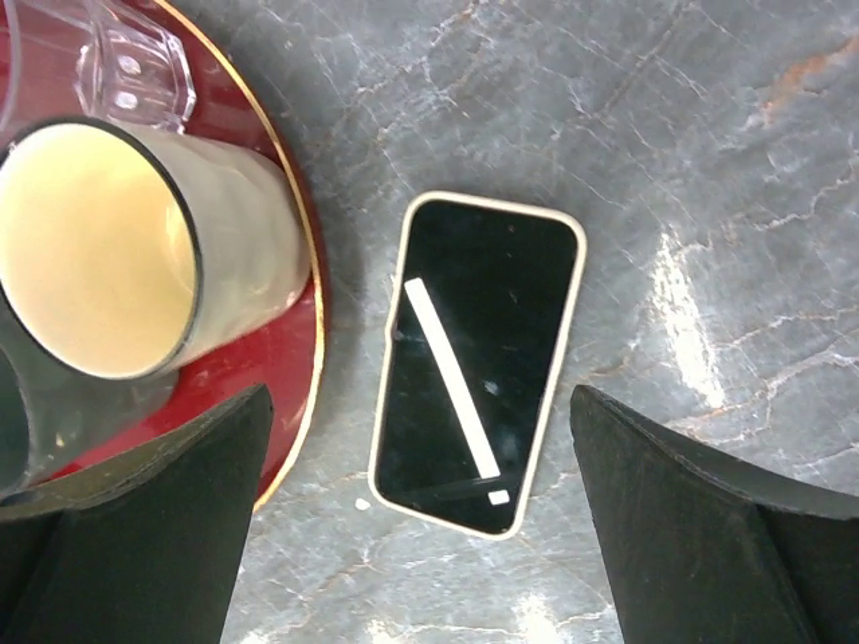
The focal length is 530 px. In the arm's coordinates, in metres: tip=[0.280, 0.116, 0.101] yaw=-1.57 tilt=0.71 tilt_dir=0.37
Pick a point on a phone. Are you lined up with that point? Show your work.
Phone: at (487, 278)
Where the gripper would land if lowered straight down: (477, 333)
Gap right in the image ≈ 0.004 m
Gap up in the image ≈ 0.024 m
Image right, in the arm's axes = (cos(yaw), sin(yaw)) = (cos(-1.57), sin(-1.57)) = (0.001, -1.000)
Image up, in the arm's axes = (-sin(yaw), cos(yaw)) = (1.000, 0.001)
Move = gap right × image right + gap up × image up = 0.004 × (0.001, -1.000) + 0.024 × (1.000, 0.001) = (0.024, -0.004) m
New position = tip + move = (0.280, 0.116) + (0.024, -0.004) = (0.304, 0.112) m
Distance to move = √(0.024² + (-0.004)²) = 0.024 m
Lined up (within 0.02 m)? 0.024 ≥ 0.02, so no
